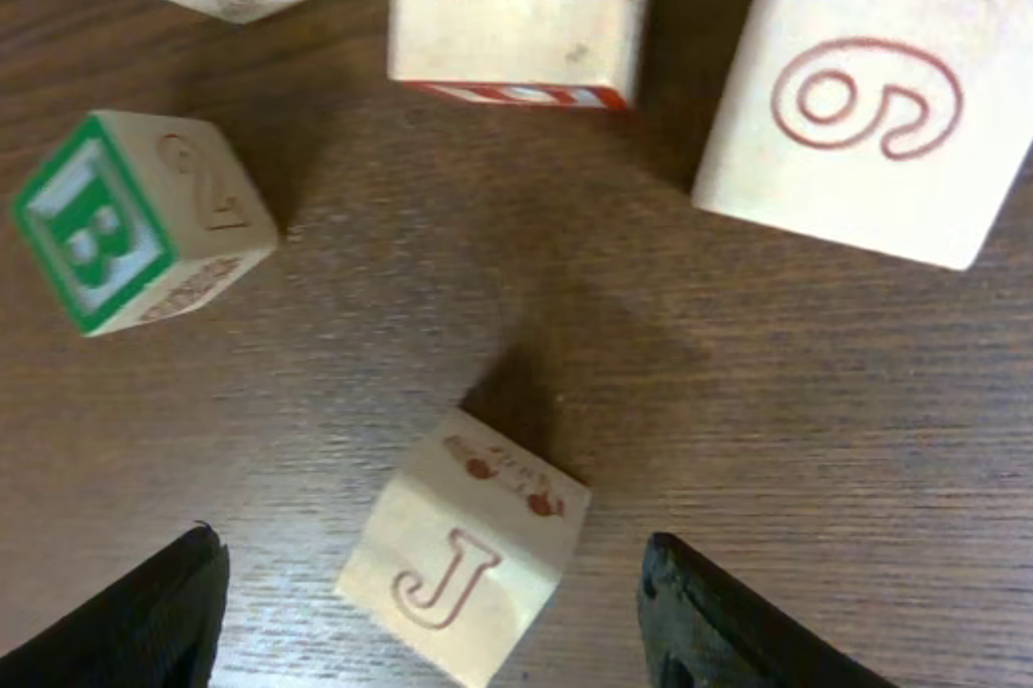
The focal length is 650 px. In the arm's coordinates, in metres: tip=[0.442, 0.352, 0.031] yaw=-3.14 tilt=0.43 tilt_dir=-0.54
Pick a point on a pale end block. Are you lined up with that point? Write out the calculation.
Pale end block: pixel (467, 541)
Going straight down, the gripper lands at: (445, 538)
Offset right in the image ≈ 0.004 m
Offset up in the image ≈ 0.000 m
Image right, in the arm's axes = (cos(yaw), sin(yaw)) = (cos(-3.14), sin(-3.14)) = (-1.000, -0.002)
Image up, in the arm's axes = (-sin(yaw), cos(yaw)) = (0.002, -1.000)
Move = offset right × image right + offset up × image up = 0.004 × (-1.000, -0.002) + 0.000 × (0.002, -1.000) = (-0.004, 0.000) m
Goal = tip + move = (0.442, 0.352) + (-0.004, 0.000) = (0.438, 0.352) m
Distance to move = √((-0.004)² + 0.000²) = 0.004 m
Lined up (within 0.02 m)? 0.004 < 0.02, so yes
